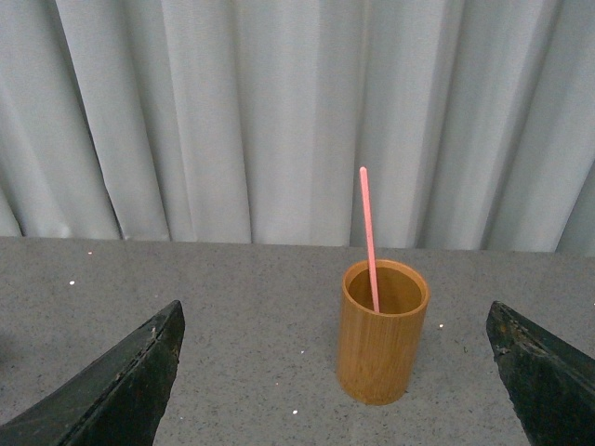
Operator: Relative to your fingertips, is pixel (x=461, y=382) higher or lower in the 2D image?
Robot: Lower.
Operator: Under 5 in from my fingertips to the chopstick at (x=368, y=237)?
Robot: No.
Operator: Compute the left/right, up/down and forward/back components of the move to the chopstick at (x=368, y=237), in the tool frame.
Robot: Right 2.4 in / down 4.9 in / forward 9.5 in.
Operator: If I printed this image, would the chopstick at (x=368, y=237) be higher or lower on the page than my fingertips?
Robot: Higher.
